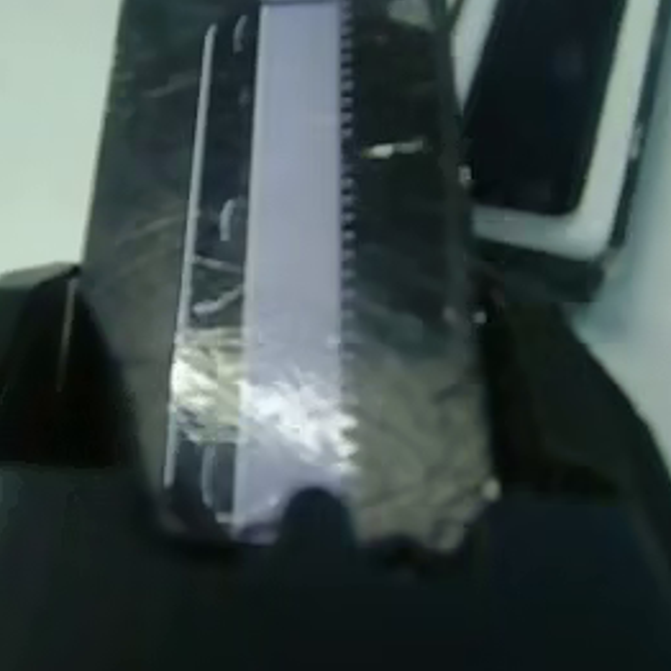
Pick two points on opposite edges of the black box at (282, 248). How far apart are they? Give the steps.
Real span ~ 5.1 cm
Edges: (84, 267), (466, 232)
Span in the image = sqrt((466 - 84)**2 + (267 - 232)**2) = 384 px
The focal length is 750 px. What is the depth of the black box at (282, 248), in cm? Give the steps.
Depth = focal length * real span / span in the image = 750 * 5.1 / 384 = 10.0 cm
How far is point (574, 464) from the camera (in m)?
0.074
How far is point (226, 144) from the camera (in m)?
0.107
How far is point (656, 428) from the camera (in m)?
0.153
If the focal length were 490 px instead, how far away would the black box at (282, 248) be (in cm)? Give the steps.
Depth = focal length * real span / span in the image = 490 * 5.1 / 384 = 6.5 cm
